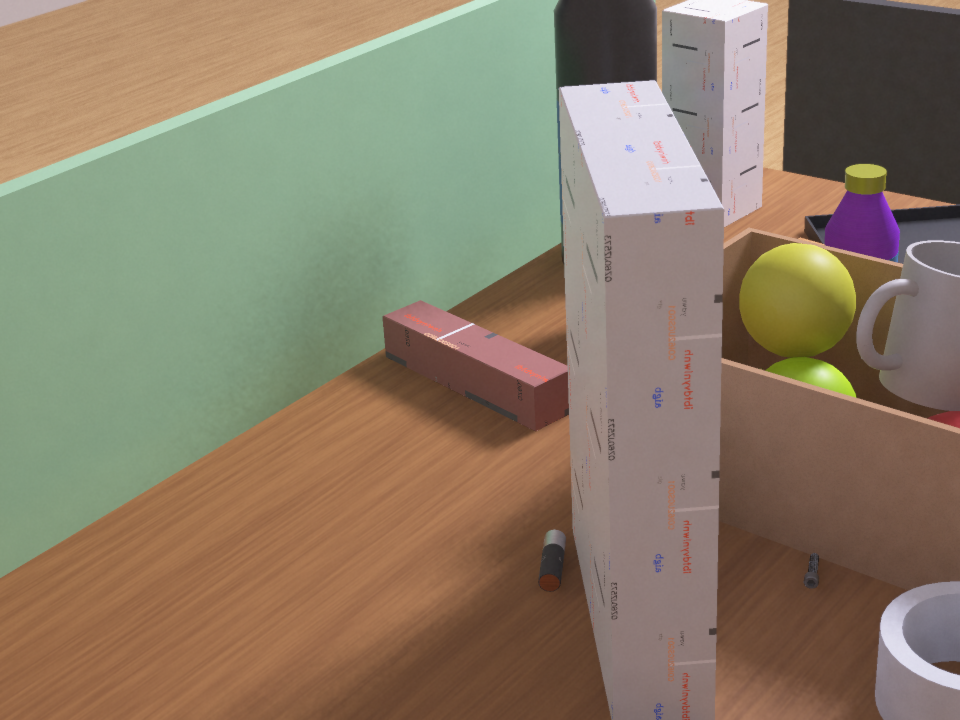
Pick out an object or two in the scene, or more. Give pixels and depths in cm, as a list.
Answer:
- box (720, 93): 144.5 cm
- battery (552, 560): 100.7 cm

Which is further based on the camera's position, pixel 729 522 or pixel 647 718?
pixel 729 522

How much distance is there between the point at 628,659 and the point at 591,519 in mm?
93

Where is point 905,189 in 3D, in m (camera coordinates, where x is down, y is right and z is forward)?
(-0.192, 0.479, 1.778)

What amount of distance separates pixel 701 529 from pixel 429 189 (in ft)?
2.203

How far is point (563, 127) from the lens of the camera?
90.8 centimetres

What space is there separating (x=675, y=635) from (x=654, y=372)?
0.532 ft

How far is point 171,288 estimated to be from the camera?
3.948 feet

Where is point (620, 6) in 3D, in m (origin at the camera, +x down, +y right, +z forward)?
(-0.294, 0.117, 1.315)

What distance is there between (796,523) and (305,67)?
1.824 ft

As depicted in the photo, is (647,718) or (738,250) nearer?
(647,718)

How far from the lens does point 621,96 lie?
2.941 ft

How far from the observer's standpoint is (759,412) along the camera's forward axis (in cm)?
100.4

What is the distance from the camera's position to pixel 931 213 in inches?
58.56

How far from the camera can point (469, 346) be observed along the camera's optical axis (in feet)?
4.027

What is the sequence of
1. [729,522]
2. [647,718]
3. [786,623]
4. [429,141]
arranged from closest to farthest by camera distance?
1. [647,718]
2. [786,623]
3. [729,522]
4. [429,141]

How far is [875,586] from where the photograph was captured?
3.241 feet

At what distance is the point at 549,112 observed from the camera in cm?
155.1
